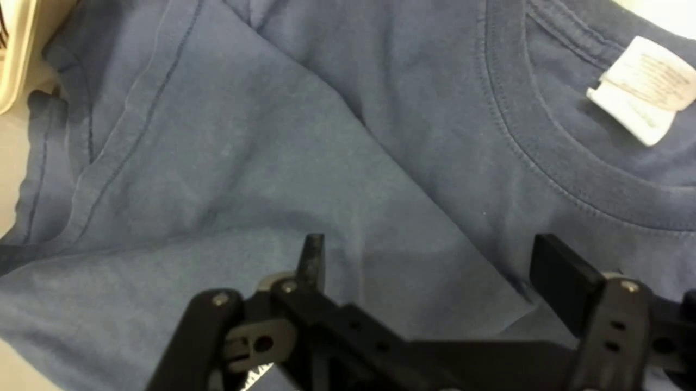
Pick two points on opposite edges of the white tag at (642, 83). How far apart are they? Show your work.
True size ≈ 3.2 cm
Edge pixels: (616, 60), (675, 112)
Apparent size = √((675 - 616)² + (112 - 60)²) = 79 px
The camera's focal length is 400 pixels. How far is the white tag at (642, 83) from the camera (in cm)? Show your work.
Depth = focal length · true size / apparent size = 400 · 3.2 / 79 = 16.2 cm
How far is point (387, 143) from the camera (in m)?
0.204
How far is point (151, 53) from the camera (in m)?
0.233
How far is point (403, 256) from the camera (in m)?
0.213
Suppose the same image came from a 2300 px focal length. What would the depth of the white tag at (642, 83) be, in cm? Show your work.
Depth = focal length · true size / apparent size = 2300 · 3.2 / 79 = 93.2 cm
